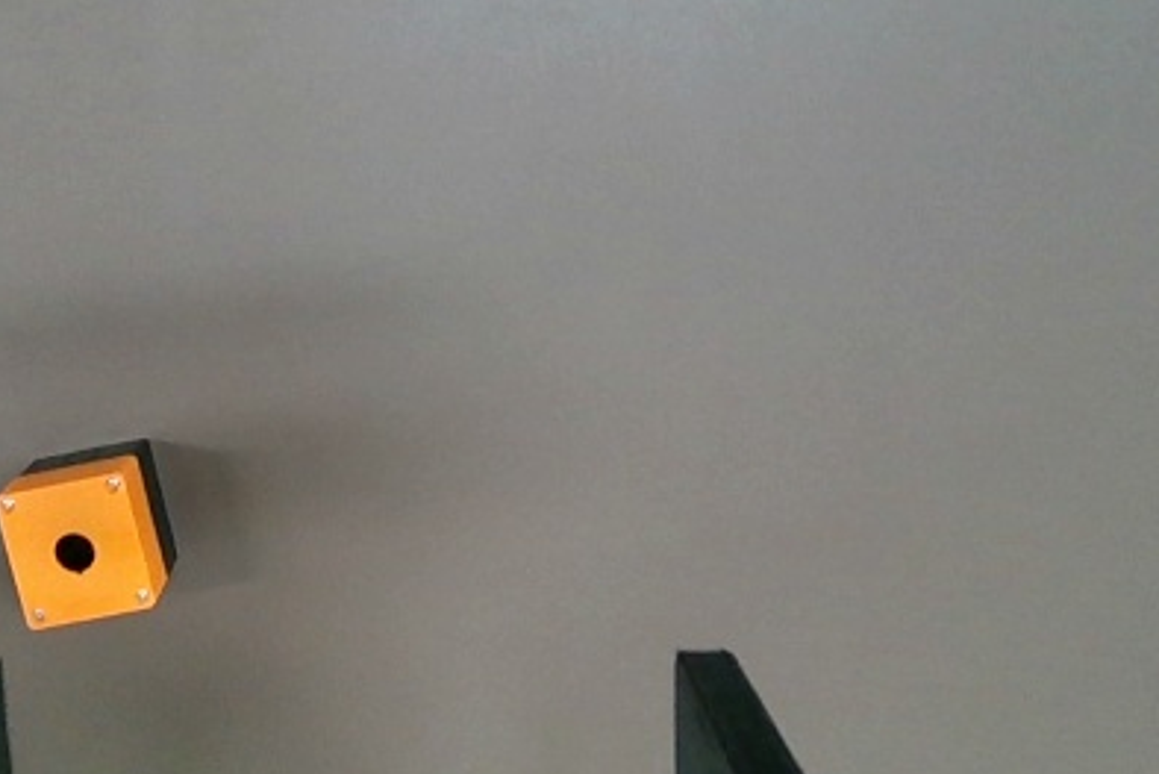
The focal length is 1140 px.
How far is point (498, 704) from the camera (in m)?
0.689
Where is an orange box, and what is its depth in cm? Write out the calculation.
Pixel: (86, 522)
Edges: (7, 557), (166, 515)
Span in pixels = sqrt((166 - 7)^2 + (557 - 515)^2) = 164 px
Real span ≈ 8.6 cm
Distance from the camera = focal length * real span / span in pixels = 1140 * 8.6 / 164 = 59.8 cm
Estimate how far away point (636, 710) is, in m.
0.691
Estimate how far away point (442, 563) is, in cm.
67.5
